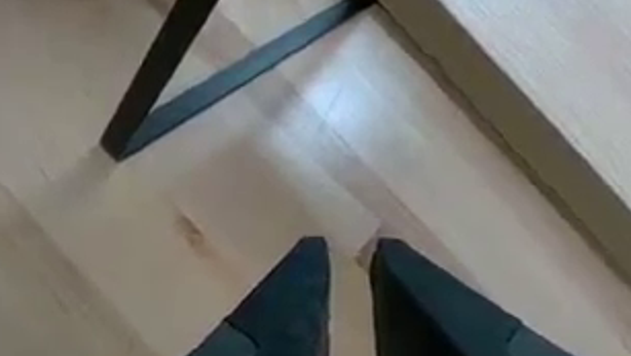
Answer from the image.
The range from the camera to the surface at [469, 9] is 0.154 m.
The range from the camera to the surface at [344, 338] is 0.272 m.
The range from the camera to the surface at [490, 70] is 0.151 m.
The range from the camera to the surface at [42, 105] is 0.253 m.
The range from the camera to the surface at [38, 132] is 0.247 m.
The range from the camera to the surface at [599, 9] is 0.188 m.
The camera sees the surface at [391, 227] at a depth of 0.313 m.
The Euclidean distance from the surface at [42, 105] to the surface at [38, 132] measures 0.012 m.
